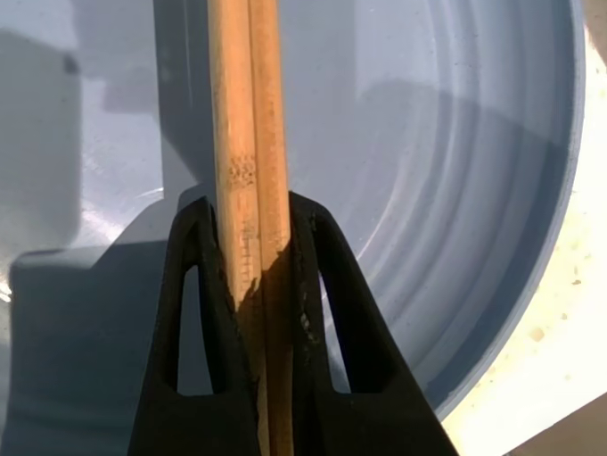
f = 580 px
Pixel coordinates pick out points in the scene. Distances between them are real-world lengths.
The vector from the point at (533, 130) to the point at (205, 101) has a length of 8.0 centimetres.
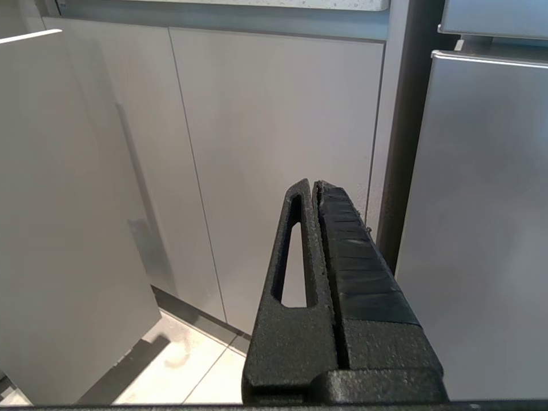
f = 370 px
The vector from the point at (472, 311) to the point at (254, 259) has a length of 40.7 centimetres.
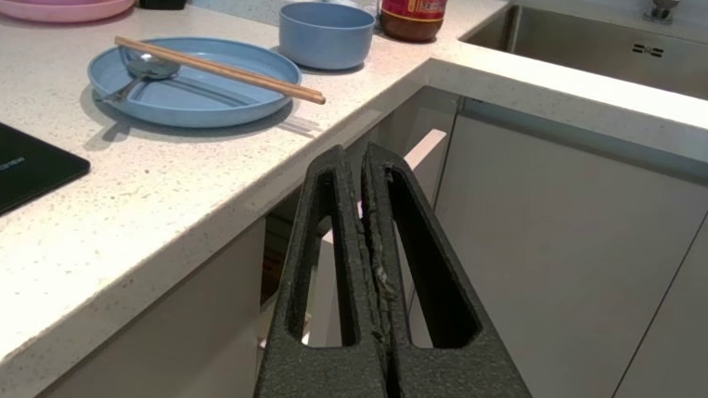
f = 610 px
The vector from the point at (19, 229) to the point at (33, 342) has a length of 9.7 centimetres.
